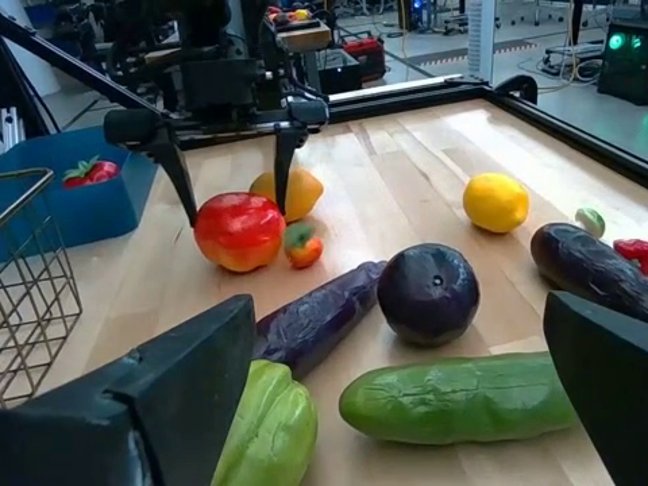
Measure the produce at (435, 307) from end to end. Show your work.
True span ≈ 6.7 cm
Endpoints: (408, 248), (450, 340)
Span in the image = √((450 − 408)² + (340 − 248)²) = 101 px
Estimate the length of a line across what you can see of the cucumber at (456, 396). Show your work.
True span ≈ 4.2 cm
Endpoints: (454, 358), (460, 441)
Span in the image = √((460 − 454)² + (441 − 358)²) = 83 px
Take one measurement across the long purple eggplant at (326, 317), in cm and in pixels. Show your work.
True span ≈ 3.9 cm
Endpoints: (307, 295), (343, 338)
Span in the image = √((343 − 307)² + (338 − 295)²) = 56 px
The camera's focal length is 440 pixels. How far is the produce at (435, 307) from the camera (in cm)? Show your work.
Distance from the camera = focal length × true span / span in the image = 440 × 6.7 / 101 = 29.2 cm
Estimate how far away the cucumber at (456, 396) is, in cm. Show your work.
Distance from the camera = focal length × true span / span in the image = 440 × 4.2 / 83 = 22.3 cm
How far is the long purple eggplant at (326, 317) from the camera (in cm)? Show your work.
Distance from the camera = focal length × true span / span in the image = 440 × 3.9 / 56 = 30.6 cm
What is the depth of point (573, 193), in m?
0.443
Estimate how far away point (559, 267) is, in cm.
31.6
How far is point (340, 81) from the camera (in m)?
1.911
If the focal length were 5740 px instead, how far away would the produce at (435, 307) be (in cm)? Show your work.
Distance from the camera = focal length × true span / span in the image = 5740 × 6.7 / 101 = 380.8 cm
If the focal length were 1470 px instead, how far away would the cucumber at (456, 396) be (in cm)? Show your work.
Distance from the camera = focal length × true span / span in the image = 1470 × 4.2 / 83 = 74.4 cm
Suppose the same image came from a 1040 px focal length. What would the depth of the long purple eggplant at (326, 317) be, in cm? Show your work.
Distance from the camera = focal length × true span / span in the image = 1040 × 3.9 / 56 = 72.4 cm
